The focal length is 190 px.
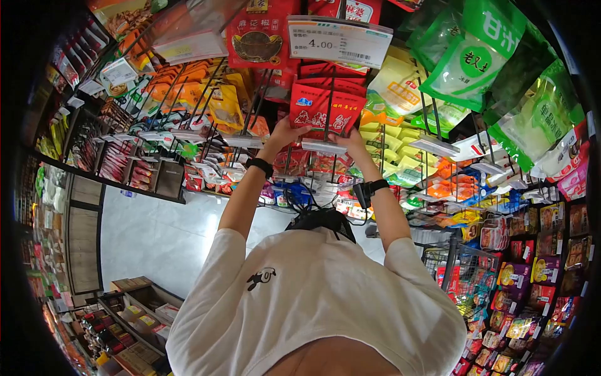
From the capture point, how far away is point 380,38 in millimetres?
107

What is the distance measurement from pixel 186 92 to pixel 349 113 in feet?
1.701

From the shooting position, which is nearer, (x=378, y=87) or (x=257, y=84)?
(x=378, y=87)

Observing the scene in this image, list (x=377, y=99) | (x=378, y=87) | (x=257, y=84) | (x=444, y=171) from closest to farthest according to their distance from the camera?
(x=378, y=87) → (x=377, y=99) → (x=257, y=84) → (x=444, y=171)

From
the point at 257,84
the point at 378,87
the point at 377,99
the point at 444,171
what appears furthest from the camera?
the point at 444,171

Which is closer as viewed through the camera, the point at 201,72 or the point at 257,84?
the point at 201,72

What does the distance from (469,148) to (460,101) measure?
13.10 inches

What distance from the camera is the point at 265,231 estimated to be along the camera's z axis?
1361 mm

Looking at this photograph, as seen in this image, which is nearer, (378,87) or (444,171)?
(378,87)

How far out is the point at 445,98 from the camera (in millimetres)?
210

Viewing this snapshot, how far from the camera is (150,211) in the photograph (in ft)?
4.452

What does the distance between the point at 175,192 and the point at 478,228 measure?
2609 mm

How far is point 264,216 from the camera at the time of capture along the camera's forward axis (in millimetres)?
1513

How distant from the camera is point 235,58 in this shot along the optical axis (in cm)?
31.0

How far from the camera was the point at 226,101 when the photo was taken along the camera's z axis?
1.442 ft

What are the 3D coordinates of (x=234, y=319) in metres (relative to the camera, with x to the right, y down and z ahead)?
(-0.082, 0.142, 0.169)

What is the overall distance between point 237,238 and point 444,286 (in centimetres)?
70.6

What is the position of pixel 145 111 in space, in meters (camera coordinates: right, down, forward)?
(-0.709, -0.348, 0.562)

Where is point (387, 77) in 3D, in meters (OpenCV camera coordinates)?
(0.173, -0.249, 0.343)

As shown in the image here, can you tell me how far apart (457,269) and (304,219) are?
867 millimetres

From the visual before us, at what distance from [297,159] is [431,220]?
1145 millimetres

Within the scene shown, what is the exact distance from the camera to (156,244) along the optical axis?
125.4cm

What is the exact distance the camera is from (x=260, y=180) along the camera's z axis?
40.8cm
